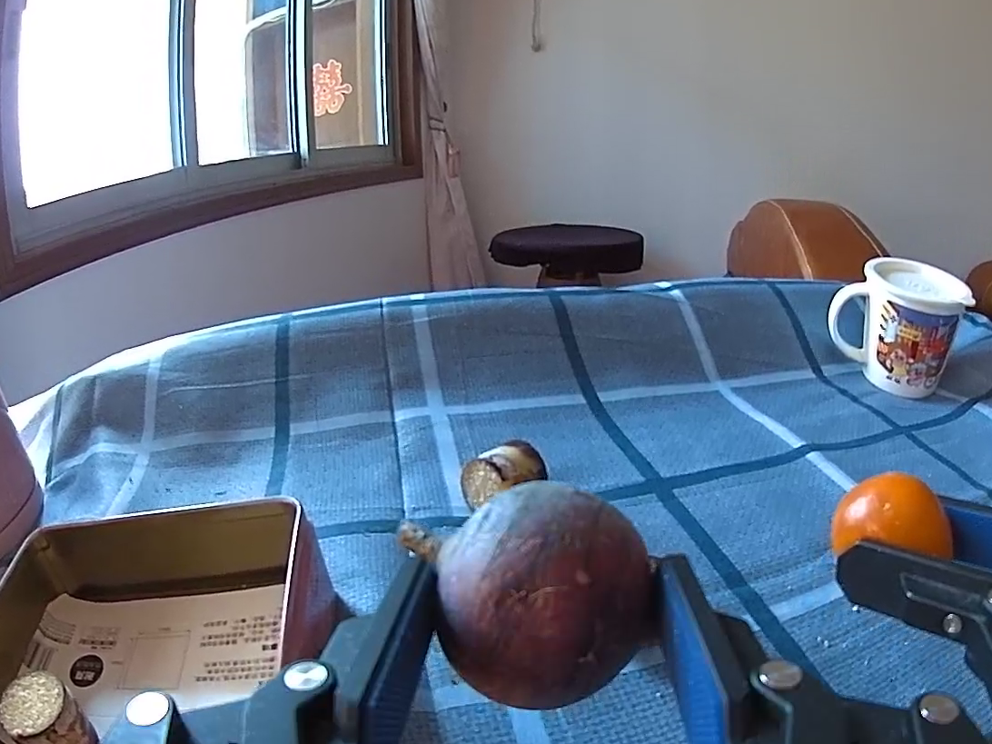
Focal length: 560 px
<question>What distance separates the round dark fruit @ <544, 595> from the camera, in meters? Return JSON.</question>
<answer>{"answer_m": 0.098}</answer>
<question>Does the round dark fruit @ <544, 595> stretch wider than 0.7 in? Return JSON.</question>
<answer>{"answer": true}</answer>
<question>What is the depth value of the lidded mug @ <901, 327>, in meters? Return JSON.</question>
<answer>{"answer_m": 0.368}</answer>
